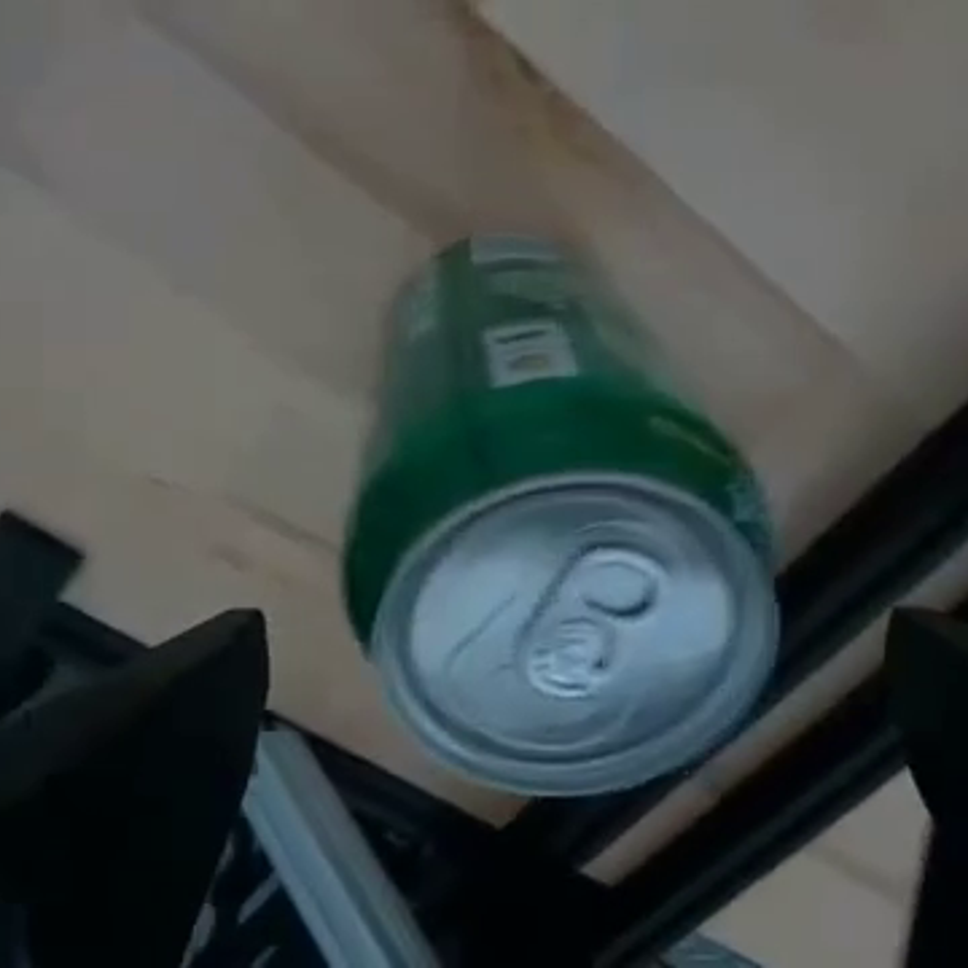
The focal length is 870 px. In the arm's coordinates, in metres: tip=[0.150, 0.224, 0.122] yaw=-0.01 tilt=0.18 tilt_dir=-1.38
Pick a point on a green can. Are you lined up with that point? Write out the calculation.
Green can: at (560, 592)
Where the gripper would land: (559, 611)
Error right in the picture ≈ 0.000 m
Error up in the picture ≈ 0.003 m
Picture right, in the arm's axes = (cos(yaw), sin(yaw)) = (cos(-0.01), sin(-0.01)) = (1.000, -0.010)
Picture up, in the arm's axes = (-sin(yaw), cos(yaw)) = (0.010, 1.000)
Move = error right × picture right + error up × picture up = 0.000 × (1.000, -0.010) + 0.003 × (0.010, 1.000) = (0.000, 0.003) m
Goal = tip + move = (0.150, 0.224) + (0.000, 0.003) = (0.150, 0.227) m
Distance to move = √(0.000² + 0.003²) = 0.003 m
Lined up (within 0.02 m)? 0.003 < 0.02, so yes
